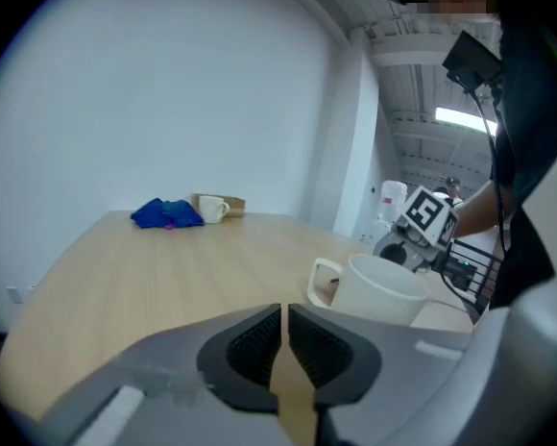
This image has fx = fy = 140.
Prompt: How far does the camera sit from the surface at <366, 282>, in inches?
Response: 4.3 in.

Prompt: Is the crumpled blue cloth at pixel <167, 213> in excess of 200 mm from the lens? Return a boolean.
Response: True

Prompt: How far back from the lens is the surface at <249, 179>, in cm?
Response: 77.3 cm.

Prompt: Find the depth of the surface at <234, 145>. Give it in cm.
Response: 66.8 cm.

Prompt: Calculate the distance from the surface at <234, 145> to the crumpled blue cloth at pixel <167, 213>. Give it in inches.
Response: 18.9 in.

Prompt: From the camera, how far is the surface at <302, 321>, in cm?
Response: 8.5 cm.

